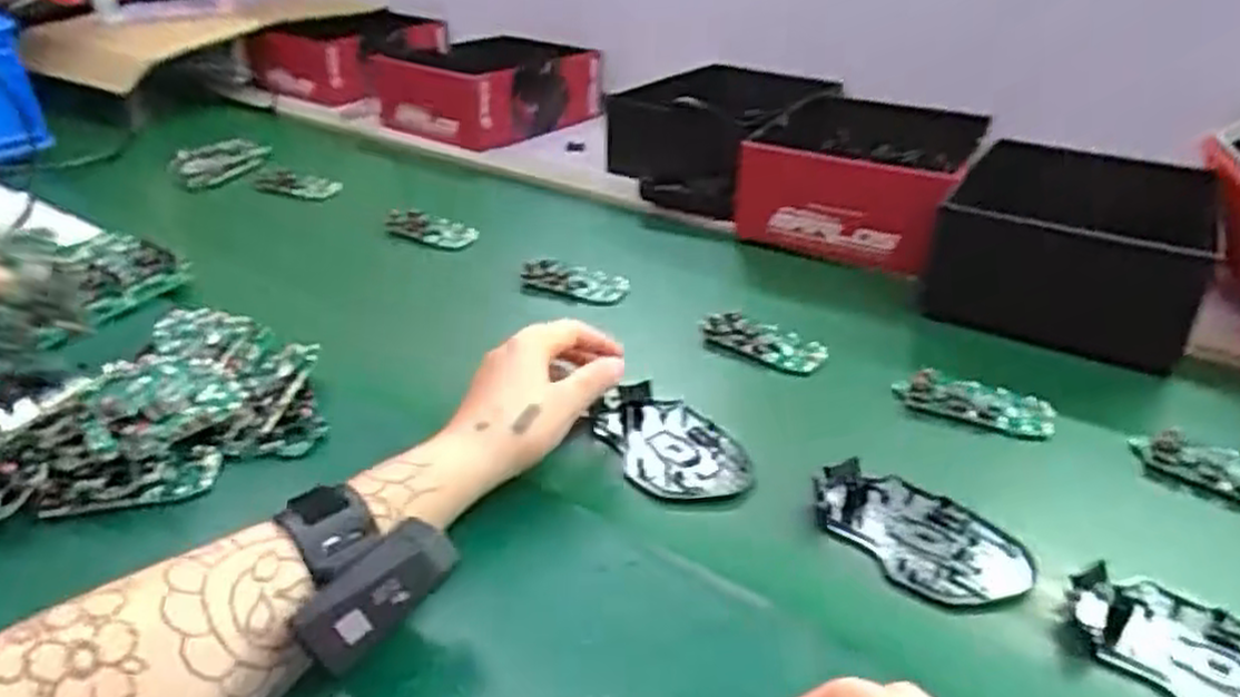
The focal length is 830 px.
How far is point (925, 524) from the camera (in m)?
0.45
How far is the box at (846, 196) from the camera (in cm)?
82.2
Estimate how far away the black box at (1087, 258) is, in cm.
67.3
